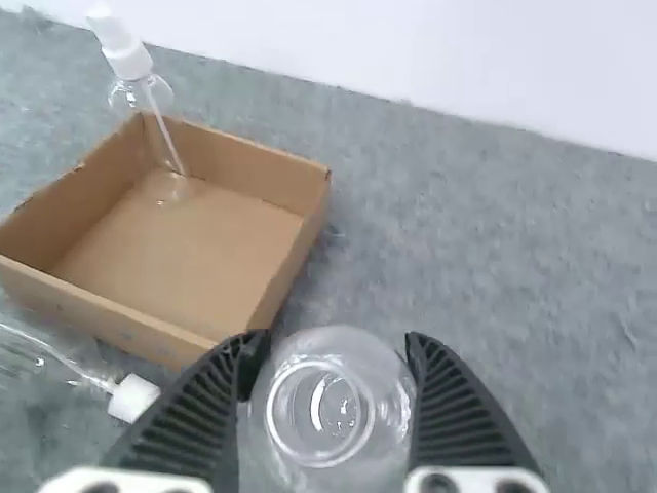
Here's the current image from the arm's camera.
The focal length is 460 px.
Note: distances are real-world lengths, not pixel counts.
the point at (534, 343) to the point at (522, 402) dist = 4.6 cm
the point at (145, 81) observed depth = 28.7 cm
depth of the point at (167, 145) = 35.5 cm
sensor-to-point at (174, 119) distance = 33.5 cm
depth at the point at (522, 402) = 29.2 cm
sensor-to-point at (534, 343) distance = 32.0 cm
